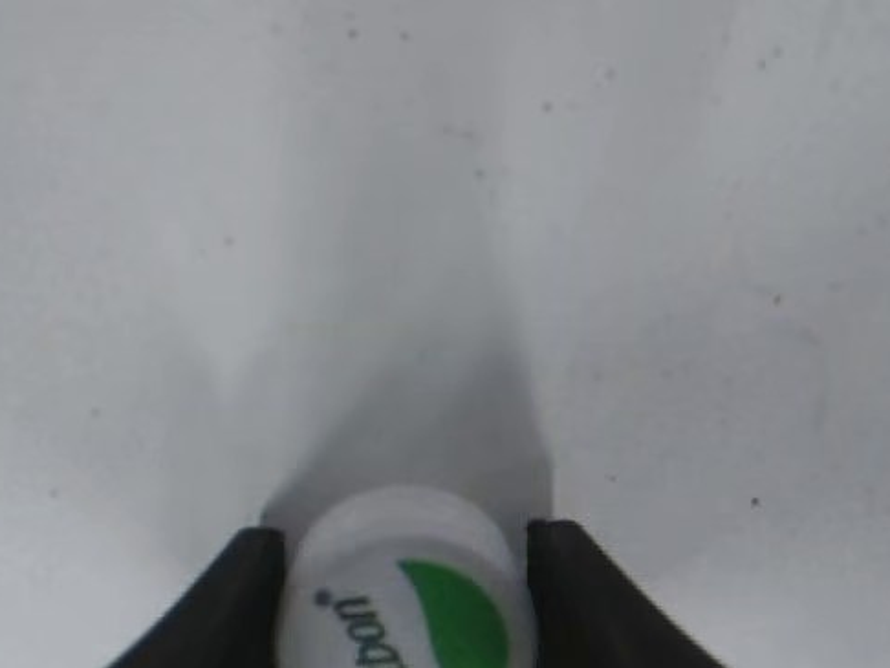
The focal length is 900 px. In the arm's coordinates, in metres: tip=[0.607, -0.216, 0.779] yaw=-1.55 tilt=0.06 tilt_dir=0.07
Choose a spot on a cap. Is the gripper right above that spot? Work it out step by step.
Cap: at (405, 621)
Going straight down, the gripper lands at: (409, 594)
Offset right in the image ≈ -0.001 m
Offset up in the image ≈ 0.007 m, ignoring height (the point only appears below the landing spot because of the viewpoint)
Image right, in the arm's axes = (cos(yaw), sin(yaw)) = (cos(-1.55), sin(-1.55)) = (0.021, -1.000)
Image up, in the arm's axes = (-sin(yaw), cos(yaw)) = (1.000, 0.021)
Move = offset right × image right + offset up × image up = -0.001 × (0.021, -1.000) + 0.007 × (1.000, 0.021) = (0.007, 0.001) m
Goal = tip + move = (0.607, -0.216) + (0.007, 0.001) = (0.614, -0.215) m
Distance to move = √(0.007² + 0.001²) = 0.007 m
Lined up (within 0.02 m)? 0.007 < 0.02, so yes
